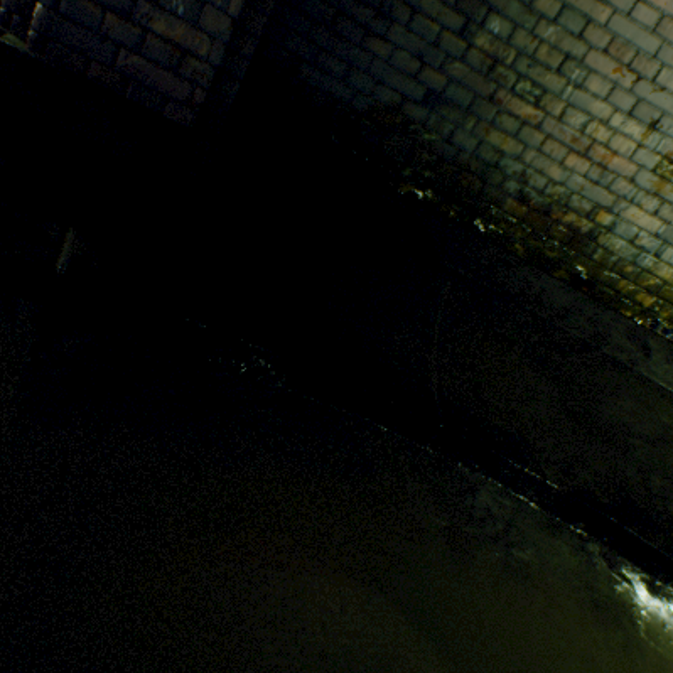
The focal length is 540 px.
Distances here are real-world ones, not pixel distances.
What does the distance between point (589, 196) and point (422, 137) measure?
3.39ft

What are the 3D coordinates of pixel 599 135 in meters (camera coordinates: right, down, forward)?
(1.44, -1.12, 3.15)

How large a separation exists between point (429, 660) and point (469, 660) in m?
0.13

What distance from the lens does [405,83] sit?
9.70 feet

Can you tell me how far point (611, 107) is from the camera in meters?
3.10

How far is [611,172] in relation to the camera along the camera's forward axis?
3213 mm

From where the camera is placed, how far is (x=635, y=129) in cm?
313

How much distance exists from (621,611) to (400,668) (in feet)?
3.51

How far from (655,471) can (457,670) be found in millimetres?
1990

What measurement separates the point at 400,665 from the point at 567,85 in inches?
118

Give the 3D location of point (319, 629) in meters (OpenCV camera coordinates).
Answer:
(-0.04, 0.61, 1.13)

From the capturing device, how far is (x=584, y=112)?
3.10 m

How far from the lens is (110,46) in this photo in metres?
1.96

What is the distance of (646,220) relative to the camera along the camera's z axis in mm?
3267

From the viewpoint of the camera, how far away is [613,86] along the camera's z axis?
306cm

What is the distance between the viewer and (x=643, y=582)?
2.12 metres

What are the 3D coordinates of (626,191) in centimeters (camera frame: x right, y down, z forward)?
(163, -83, 323)

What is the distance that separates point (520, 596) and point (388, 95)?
248cm
